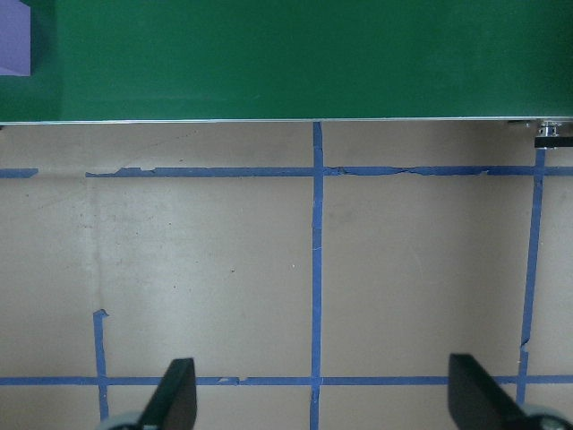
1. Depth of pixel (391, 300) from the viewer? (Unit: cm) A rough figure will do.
47 cm
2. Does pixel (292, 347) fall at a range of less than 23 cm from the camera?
No
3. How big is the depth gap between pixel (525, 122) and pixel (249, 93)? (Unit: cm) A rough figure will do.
7 cm
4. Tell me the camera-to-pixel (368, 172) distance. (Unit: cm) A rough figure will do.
45 cm
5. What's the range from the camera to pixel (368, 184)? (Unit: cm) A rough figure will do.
45 cm
